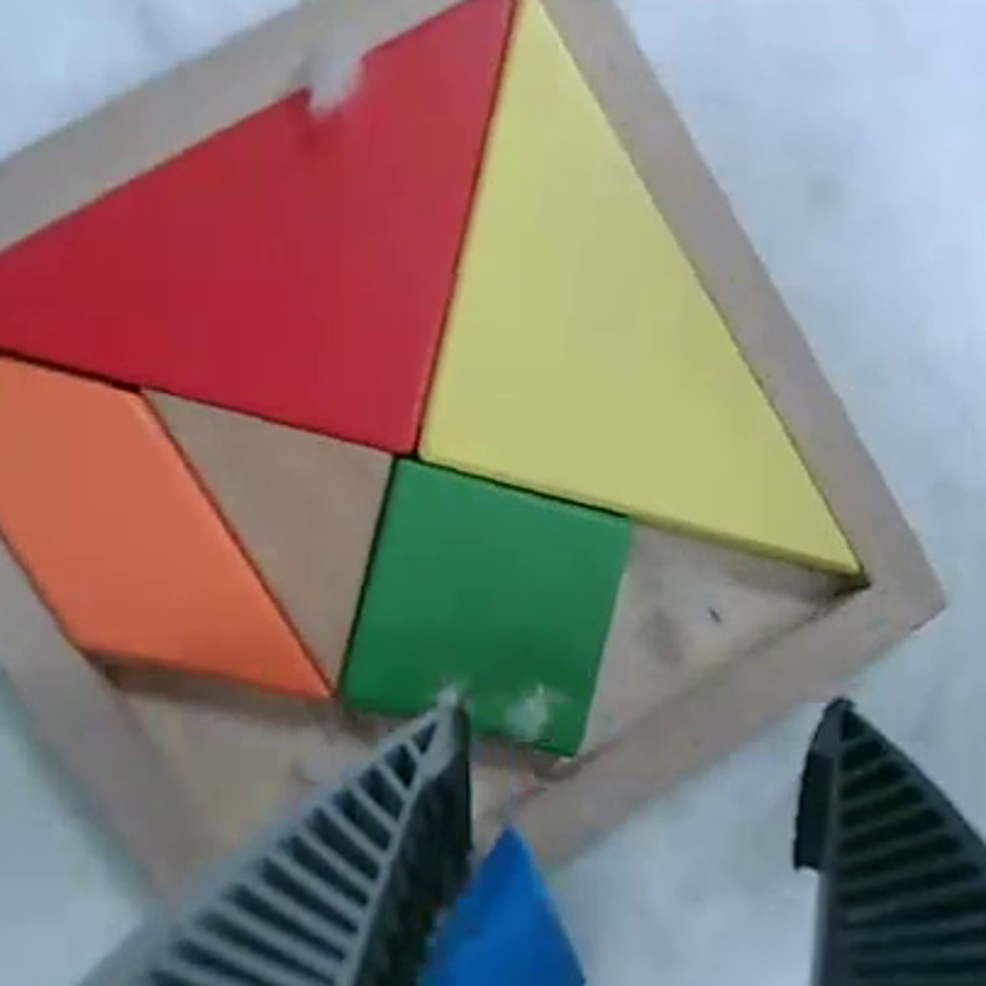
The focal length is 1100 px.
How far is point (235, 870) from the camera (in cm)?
9.6
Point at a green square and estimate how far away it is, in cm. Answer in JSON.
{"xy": [489, 596], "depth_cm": 15.7}
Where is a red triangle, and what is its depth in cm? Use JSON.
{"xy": [269, 255], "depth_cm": 15.2}
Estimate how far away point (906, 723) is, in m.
0.17
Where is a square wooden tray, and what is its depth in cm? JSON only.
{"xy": [35, 628], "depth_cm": 14.8}
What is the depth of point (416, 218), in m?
0.15
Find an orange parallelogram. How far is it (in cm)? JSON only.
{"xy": [98, 511], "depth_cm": 14.8}
